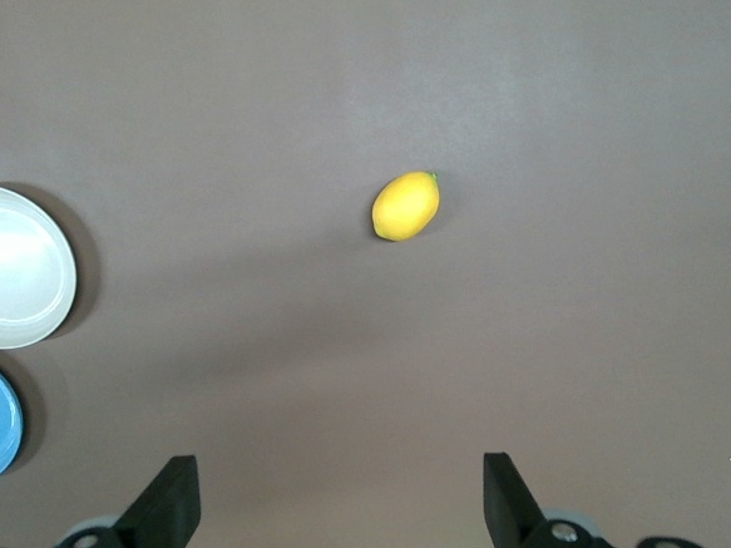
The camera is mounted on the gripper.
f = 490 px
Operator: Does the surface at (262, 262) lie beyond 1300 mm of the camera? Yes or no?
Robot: no
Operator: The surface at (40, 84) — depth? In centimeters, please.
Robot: 55.9 cm
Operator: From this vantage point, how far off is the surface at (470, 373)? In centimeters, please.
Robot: 61.6 cm
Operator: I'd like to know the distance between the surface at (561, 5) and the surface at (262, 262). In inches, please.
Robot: 17.6 in
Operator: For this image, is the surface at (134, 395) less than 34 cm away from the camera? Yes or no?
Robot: no
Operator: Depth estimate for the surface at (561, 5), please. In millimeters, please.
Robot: 536 mm
